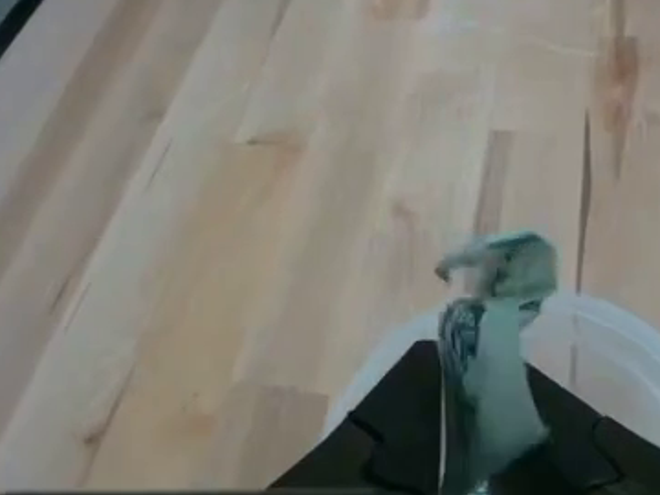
The camera is separated from the surface at (118, 387) by 10.2 in.
Between the surface at (182, 30) and the surface at (327, 120), the distance is 5.3 in.
The camera sees the surface at (182, 30) at a depth of 15.1 in.
From the lens, the surface at (567, 28) is about 11.7 in away.
